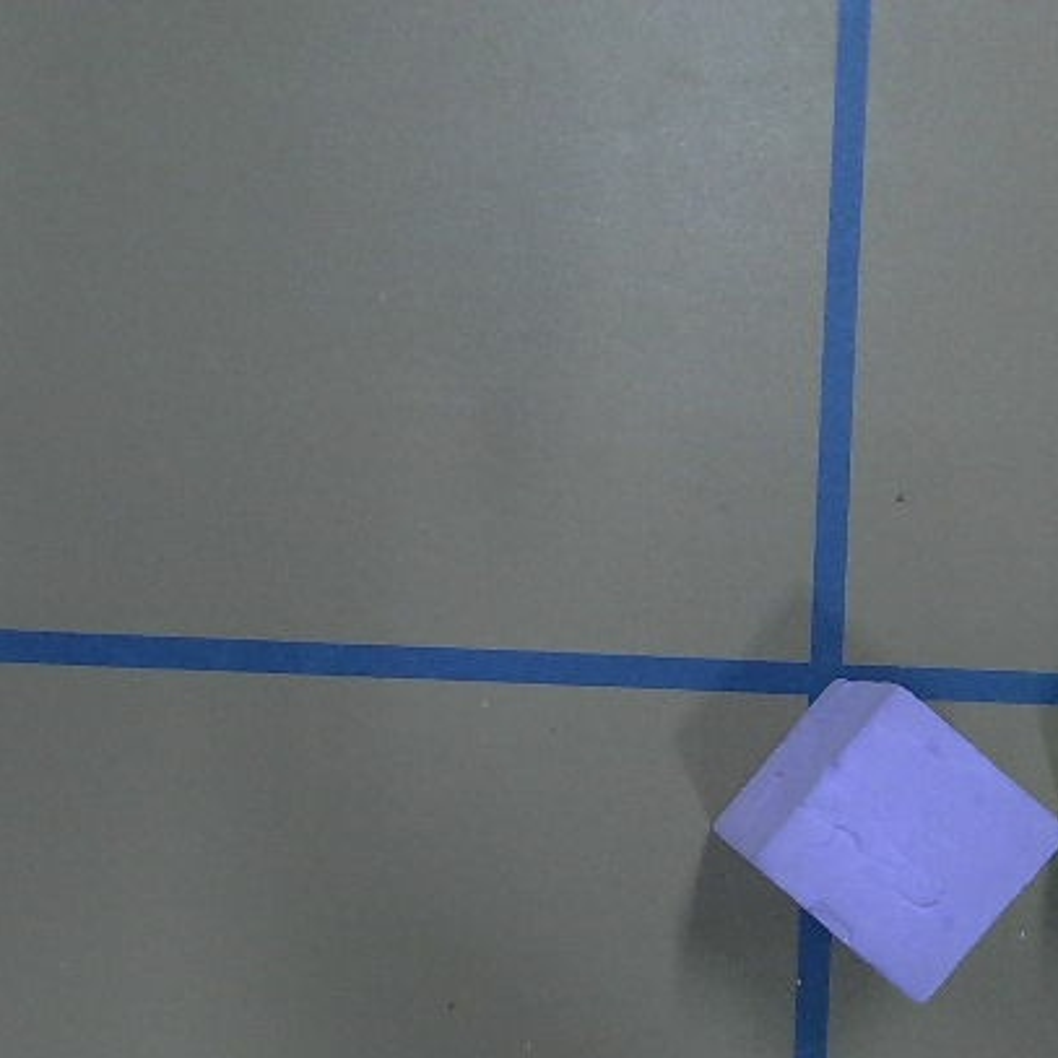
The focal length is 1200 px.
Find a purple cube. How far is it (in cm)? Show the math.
Location: (874, 817)
Opposite edges: (786, 738), (994, 919)
Size in the image = √((994 − 786)² + (919 − 738)²) = 276 px
Real size ≈ 7.4 cm
Distance from the camera = focal length × real size / size in the image = 1200 × 7.4 / 276 = 32.2 cm
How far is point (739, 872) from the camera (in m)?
0.37
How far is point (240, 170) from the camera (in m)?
0.37
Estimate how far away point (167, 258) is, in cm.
36.7
